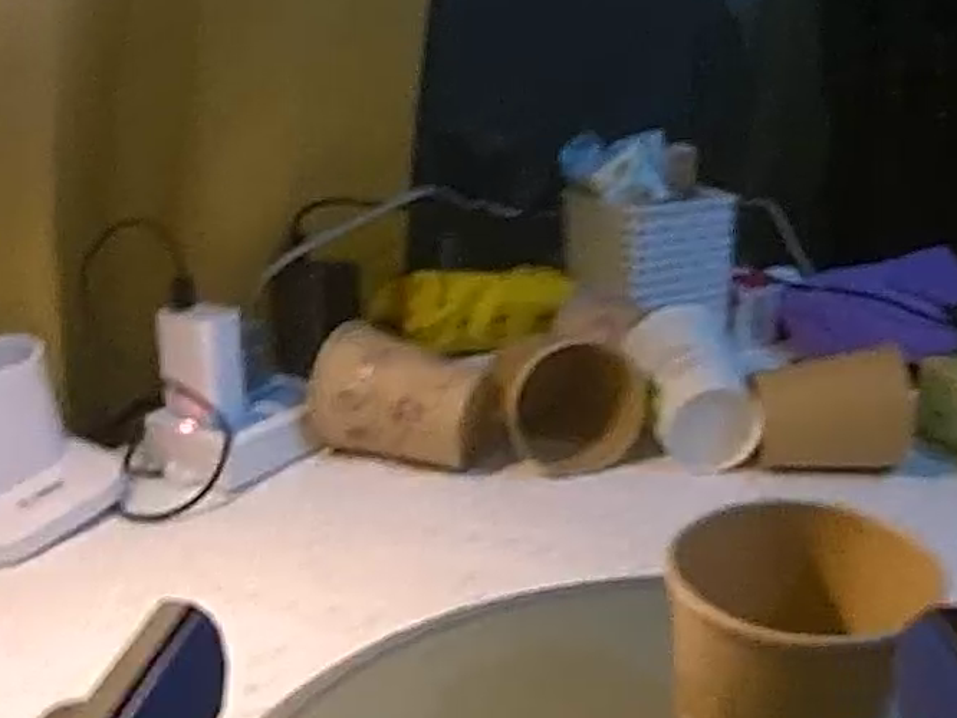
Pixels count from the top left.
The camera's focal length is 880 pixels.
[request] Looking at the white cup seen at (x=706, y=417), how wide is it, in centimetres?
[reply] I'd estimate 4.7 cm.
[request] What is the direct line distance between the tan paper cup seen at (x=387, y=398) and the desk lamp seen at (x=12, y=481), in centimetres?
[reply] About 20.0 cm.
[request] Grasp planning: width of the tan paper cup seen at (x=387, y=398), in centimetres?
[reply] I'd estimate 5.9 cm.
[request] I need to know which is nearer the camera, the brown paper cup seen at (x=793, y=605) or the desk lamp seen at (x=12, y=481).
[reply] The brown paper cup is nearer the lens.
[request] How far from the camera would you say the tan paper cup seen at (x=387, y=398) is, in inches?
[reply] The depth is 17.4 in.
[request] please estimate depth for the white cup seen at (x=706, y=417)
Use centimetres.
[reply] About 44.7 cm from the camera.
